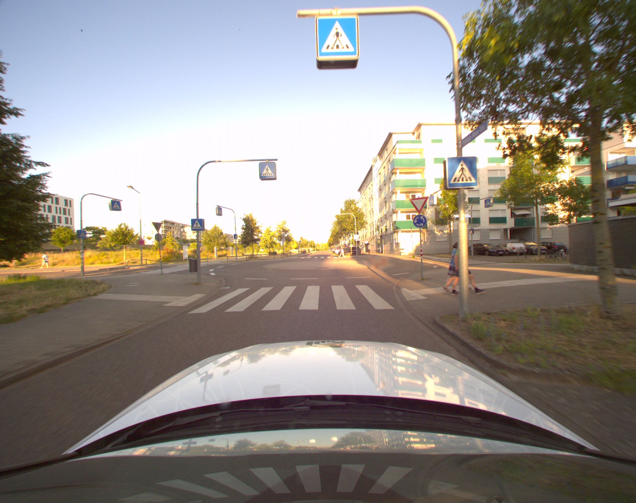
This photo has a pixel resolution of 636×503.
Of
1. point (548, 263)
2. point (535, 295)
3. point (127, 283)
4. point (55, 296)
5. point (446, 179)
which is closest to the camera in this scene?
point (446, 179)

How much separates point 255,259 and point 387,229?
21.2 meters

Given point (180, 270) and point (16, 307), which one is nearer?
point (16, 307)

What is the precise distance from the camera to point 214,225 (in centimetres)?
4812

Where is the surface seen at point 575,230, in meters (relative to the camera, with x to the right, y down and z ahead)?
(10.56, -0.81, 9.92)

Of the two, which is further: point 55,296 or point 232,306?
point 55,296

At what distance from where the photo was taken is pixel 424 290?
8.46m

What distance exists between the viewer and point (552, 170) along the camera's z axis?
5.46 metres

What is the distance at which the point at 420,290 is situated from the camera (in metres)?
8.39

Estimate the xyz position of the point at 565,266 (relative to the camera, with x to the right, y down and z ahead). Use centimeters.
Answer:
(1201, 81, 1178)

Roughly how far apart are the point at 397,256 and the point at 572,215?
20.6 meters

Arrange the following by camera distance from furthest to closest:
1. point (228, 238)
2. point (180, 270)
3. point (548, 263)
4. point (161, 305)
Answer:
point (228, 238)
point (180, 270)
point (548, 263)
point (161, 305)

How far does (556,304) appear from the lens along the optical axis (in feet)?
17.7

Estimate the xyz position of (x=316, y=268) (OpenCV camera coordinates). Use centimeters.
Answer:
(-42, 136, 1774)

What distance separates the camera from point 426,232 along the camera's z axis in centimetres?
3323

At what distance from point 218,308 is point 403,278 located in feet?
28.4

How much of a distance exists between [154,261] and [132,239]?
5970 mm

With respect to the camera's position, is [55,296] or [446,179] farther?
[55,296]

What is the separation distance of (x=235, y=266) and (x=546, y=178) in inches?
999

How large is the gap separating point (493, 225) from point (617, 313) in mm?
35630

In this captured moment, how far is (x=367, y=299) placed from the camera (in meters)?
7.35

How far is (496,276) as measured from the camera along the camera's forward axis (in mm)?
9463

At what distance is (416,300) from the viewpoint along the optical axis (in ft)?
23.0
